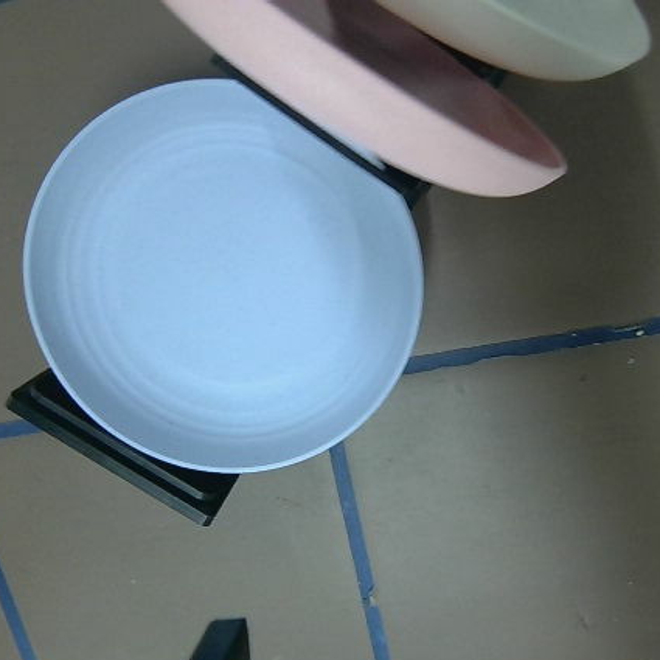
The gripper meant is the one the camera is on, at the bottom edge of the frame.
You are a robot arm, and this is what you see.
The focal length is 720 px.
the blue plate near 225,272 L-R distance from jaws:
116 mm left
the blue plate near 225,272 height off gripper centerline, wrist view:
87 mm up
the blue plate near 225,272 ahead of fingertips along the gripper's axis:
252 mm
